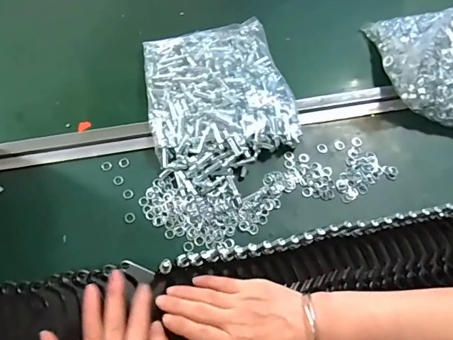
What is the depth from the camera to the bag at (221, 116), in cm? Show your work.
Edge pixels: (169, 37), (204, 194)
Actual span across the line of sight ≈ 22.4 cm
Span in pixels = √((204 - 169)² + (194 - 37)²) = 161 px
Focal length ≈ 400 px
Distance = focal length × actual span / span in pixels = 400 × 22.4 / 161 = 55.7 cm
